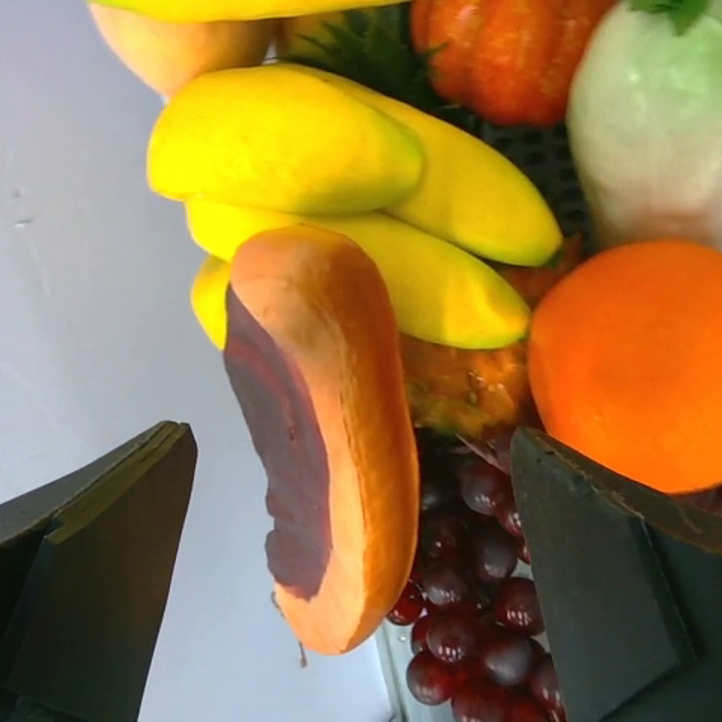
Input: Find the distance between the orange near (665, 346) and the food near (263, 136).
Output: 0.131m.
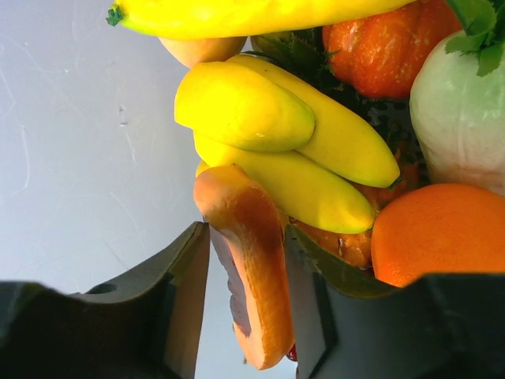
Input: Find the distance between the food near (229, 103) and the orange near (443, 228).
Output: 0.120m.
